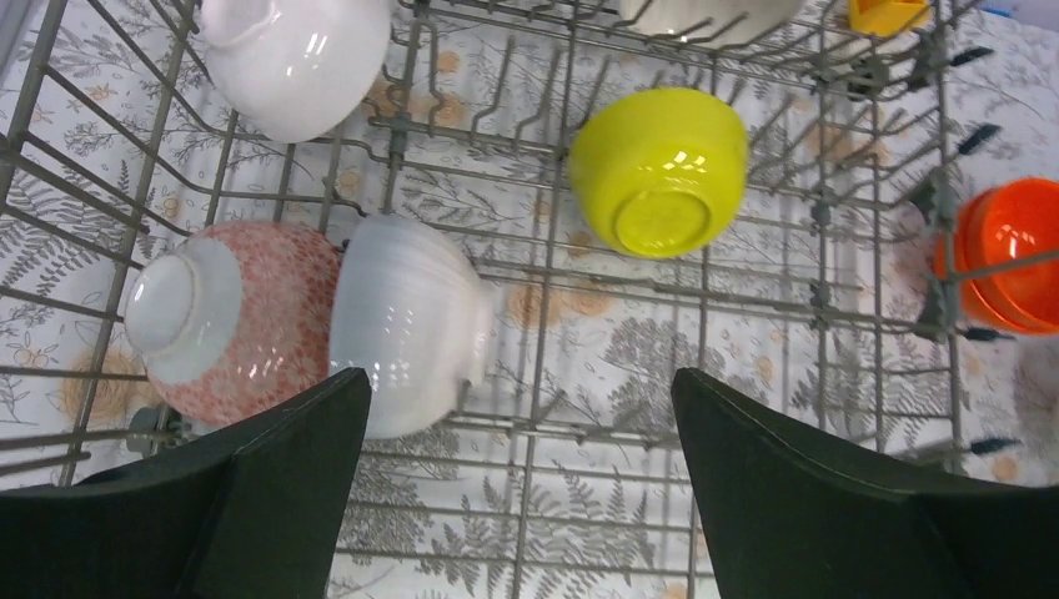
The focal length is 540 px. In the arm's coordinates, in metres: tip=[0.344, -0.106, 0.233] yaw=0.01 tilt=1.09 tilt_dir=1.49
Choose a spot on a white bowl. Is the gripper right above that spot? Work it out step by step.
White bowl: pixel (413, 302)
Spot straight below the gripper: (472, 402)
Offset right in the image ≈ -0.035 m
Offset up in the image ≈ 0.037 m
Image right, in the arm's axes = (cos(yaw), sin(yaw)) = (cos(0.01), sin(0.01)) = (1.000, 0.010)
Image up, in the arm's axes = (-sin(yaw), cos(yaw)) = (-0.010, 1.000)
Move = offset right × image right + offset up × image up = -0.035 × (1.000, 0.010) + 0.037 × (-0.010, 1.000) = (-0.035, 0.037) m
Target = tip + move = (0.344, -0.106) + (-0.035, 0.037) = (0.309, -0.069) m
Distance to move = √((-0.035)² + 0.037²) = 0.051 m
Lined up (within 0.02 m)? 0.051 ≥ 0.02, so no
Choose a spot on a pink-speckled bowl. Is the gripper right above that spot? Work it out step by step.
Pink-speckled bowl: pixel (232, 296)
Spot straight below the gripper: (472, 402)
Offset right in the image ≈ -0.115 m
Offset up in the image ≈ 0.040 m
Image right, in the arm's axes = (cos(yaw), sin(yaw)) = (cos(0.01), sin(0.01)) = (1.000, 0.010)
Image up, in the arm's axes = (-sin(yaw), cos(yaw)) = (-0.010, 1.000)
Move = offset right × image right + offset up × image up = -0.115 × (1.000, 0.010) + 0.040 × (-0.010, 1.000) = (-0.115, 0.039) m
Target = tip + move = (0.344, -0.106) + (-0.115, 0.039) = (0.229, -0.067) m
Distance to move = √((-0.115)² + 0.039²) = 0.121 m
Lined up (within 0.02 m)? 0.121 ≥ 0.02, so no
